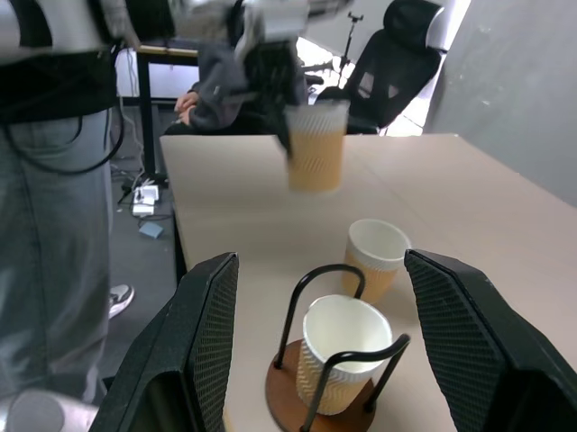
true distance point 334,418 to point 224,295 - 26.7 cm
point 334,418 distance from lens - 29.9 cm
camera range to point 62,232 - 55.6 cm
